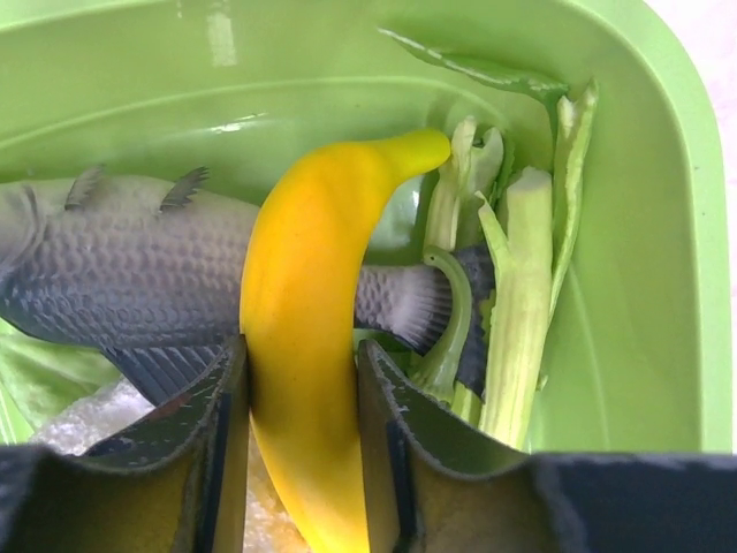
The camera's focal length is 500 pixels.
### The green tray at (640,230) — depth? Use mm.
~142 mm.

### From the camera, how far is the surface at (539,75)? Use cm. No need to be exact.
~14 cm.

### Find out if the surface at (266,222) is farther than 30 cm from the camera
No.

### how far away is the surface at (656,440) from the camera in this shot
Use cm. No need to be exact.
~16 cm.

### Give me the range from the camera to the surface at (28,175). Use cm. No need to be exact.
~17 cm.

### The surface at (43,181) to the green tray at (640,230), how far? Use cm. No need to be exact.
~19 cm.

